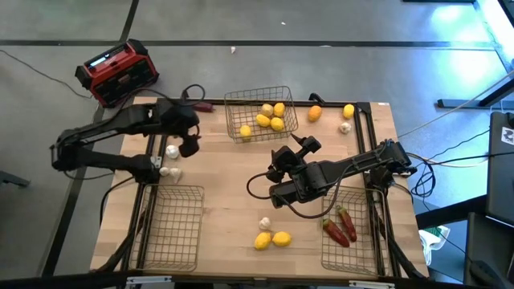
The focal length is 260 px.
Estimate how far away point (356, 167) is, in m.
0.616
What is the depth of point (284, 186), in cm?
65.6
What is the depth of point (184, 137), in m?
0.825
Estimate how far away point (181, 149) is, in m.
0.820
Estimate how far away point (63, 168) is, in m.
0.715
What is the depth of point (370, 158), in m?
0.623
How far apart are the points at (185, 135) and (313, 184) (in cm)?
45.4
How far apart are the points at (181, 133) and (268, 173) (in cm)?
30.6
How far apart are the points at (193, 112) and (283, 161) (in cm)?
32.2
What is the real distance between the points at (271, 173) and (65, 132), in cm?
56.4
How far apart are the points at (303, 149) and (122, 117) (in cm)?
49.8
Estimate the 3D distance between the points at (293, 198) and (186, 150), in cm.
37.3
